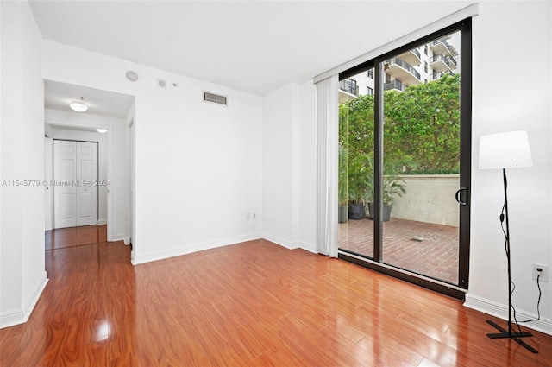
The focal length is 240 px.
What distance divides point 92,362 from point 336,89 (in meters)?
3.92

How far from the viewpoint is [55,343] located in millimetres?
1752

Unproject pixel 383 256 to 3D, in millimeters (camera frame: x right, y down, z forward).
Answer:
(1428, 975, 3139)

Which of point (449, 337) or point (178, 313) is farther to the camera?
point (178, 313)

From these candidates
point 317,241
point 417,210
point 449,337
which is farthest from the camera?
point 317,241

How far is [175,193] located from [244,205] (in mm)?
1310

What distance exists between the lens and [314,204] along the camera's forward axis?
3951mm

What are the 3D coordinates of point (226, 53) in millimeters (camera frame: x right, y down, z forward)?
(-652, -1711, 3102)

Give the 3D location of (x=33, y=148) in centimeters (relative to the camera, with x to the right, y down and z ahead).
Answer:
(-245, -36, 238)

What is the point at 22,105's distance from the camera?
2059 mm

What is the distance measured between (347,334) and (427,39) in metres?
3.08

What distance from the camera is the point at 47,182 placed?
17.9ft

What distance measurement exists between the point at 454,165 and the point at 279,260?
2.50 meters

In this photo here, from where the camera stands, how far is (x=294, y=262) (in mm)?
3455

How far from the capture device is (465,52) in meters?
2.33

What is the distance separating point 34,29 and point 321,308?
4014mm

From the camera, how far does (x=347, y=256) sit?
3.47 metres

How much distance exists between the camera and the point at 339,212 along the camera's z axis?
3.72 metres

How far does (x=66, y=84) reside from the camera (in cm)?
295

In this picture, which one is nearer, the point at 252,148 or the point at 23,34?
the point at 23,34

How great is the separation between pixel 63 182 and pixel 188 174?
4.13 meters

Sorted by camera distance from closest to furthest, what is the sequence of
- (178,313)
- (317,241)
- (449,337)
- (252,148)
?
(449,337), (178,313), (317,241), (252,148)

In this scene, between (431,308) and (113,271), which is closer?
(431,308)
